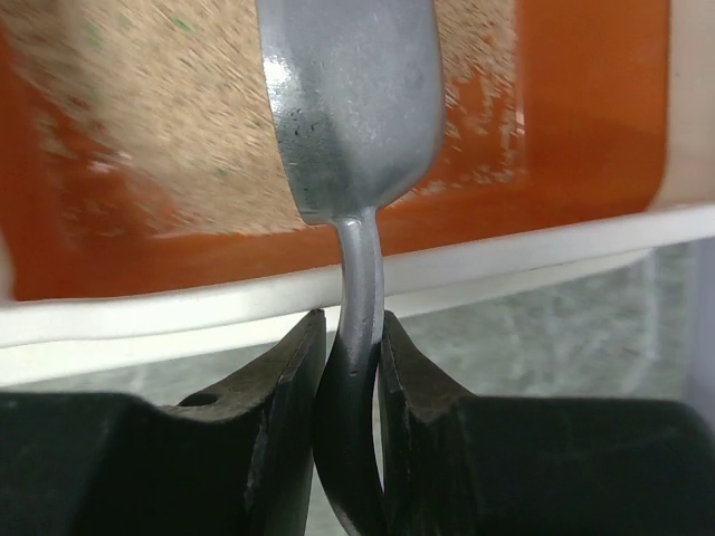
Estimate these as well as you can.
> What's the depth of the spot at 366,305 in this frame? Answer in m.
~0.12 meters
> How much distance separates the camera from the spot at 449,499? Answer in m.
~0.05 meters
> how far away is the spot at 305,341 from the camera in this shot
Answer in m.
~0.11 meters
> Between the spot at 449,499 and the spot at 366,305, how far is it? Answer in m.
~0.07 meters
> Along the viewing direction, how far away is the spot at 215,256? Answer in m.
~0.25 meters
